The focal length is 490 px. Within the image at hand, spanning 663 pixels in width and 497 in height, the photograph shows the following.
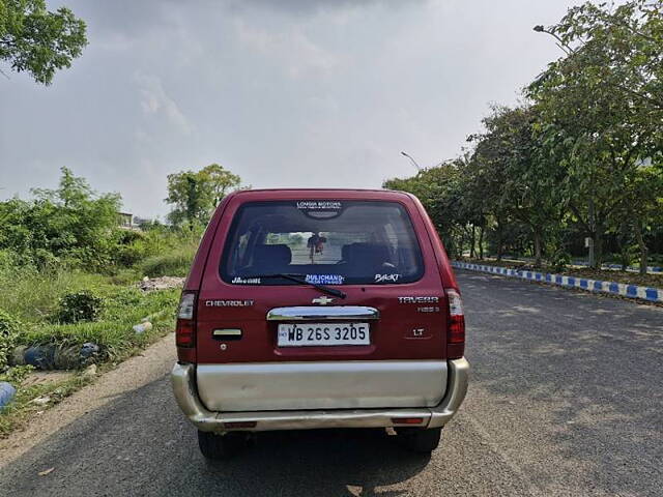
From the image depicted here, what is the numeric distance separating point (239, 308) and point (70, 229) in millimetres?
16498

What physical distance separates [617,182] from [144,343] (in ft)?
40.1

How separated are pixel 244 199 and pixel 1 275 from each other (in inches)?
396

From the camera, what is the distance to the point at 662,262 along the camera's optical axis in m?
24.8

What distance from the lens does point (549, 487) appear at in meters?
2.79

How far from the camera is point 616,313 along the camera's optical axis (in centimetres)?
961

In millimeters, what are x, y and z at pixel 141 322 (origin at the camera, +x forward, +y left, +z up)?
(7734, 3012, -1173)

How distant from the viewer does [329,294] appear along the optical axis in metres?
2.69

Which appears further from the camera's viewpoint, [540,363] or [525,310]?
[525,310]

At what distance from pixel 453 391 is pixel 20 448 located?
312 cm

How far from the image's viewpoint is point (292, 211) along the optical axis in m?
3.06

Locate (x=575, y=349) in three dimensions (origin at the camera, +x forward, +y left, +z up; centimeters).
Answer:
(630, -315, -130)

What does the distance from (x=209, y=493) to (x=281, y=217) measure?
1648mm

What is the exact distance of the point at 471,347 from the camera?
251 inches

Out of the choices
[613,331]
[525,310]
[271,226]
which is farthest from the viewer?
[525,310]

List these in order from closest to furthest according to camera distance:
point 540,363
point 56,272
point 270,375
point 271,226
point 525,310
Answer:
point 270,375
point 271,226
point 540,363
point 525,310
point 56,272

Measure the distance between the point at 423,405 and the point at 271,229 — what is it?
1379 millimetres

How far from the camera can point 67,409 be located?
4348 millimetres

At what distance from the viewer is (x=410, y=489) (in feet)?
9.11

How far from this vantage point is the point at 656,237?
96.3 feet

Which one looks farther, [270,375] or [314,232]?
[314,232]

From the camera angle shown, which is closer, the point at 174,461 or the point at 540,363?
the point at 174,461

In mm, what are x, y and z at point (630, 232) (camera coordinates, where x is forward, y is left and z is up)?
(24594, -15056, 809)
